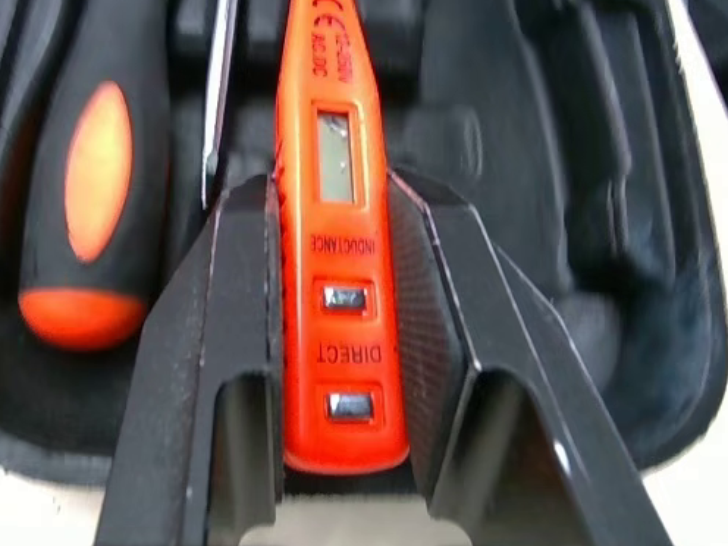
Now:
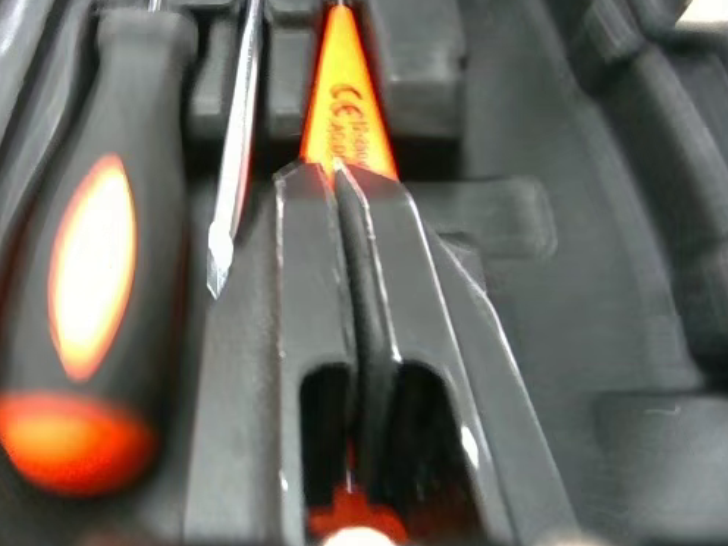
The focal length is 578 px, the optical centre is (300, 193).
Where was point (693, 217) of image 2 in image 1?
[591, 156]
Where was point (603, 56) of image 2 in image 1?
[545, 5]
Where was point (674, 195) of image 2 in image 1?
[581, 136]
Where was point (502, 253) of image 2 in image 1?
[437, 173]
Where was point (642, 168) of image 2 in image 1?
[561, 109]
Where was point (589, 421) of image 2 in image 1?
hidden
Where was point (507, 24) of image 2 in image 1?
out of view
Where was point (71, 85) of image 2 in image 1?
out of view
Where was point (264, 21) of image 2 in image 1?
out of view
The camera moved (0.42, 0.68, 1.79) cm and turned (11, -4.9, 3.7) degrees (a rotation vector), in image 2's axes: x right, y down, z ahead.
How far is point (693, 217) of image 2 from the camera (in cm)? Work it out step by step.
Match in image 1: (591, 156)
Lens distortion: small
With the camera's turn undone = (591, 156) rotated by (-11, 4.9, -3.7) degrees = (657, 247)
Parallax in x = 657 - 693 = -36 px
Pixels from centre = 657 - 300 = 357 px
Depth = (focal length * move right - pixels from centre * move ahead) / parallax = (578 * 0.42 - 357 * 1.79) / (-36) = (242.76 - 639.03) / (-36) = -396.27 / (-36) = 11.0 cm
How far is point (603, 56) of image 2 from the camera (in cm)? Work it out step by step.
Match in image 1: (545, 5)
Lens distortion: small
With the camera's turn undone = (545, 5) rotated by (-11, 4.9, -3.7) degrees = (584, 100)
Parallax in y = 100 - 56 = 44 px
Pixels from centre = 100 - 193 = -93 px
Depth = (focal length * move down - pixels from centre * move ahead) / parallax = (578 * 0.68 - (-93) * 1.79) / 44 = (393.04 - (-166.47)) / 44 = 559.51 / 44 = 12.7 cm
